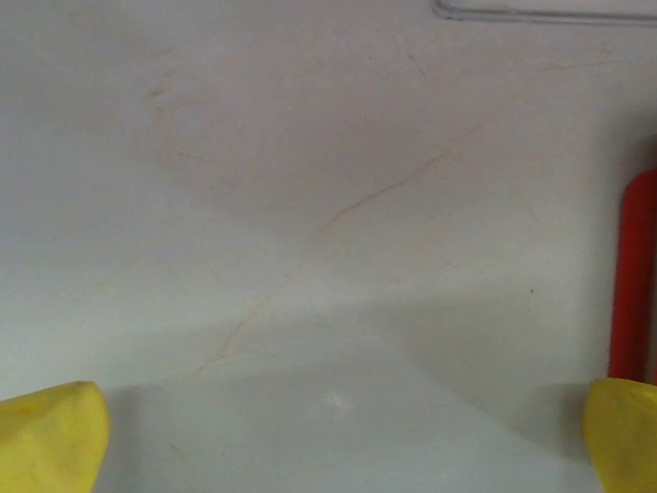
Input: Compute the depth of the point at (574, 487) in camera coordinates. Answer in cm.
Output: 10.8cm
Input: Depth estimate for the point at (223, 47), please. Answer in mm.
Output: 94mm
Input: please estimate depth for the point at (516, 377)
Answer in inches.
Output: 4.1in
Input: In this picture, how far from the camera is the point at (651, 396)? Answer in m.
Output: 0.080m
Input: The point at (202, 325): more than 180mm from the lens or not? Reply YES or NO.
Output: NO
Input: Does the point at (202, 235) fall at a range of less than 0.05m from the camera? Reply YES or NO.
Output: NO
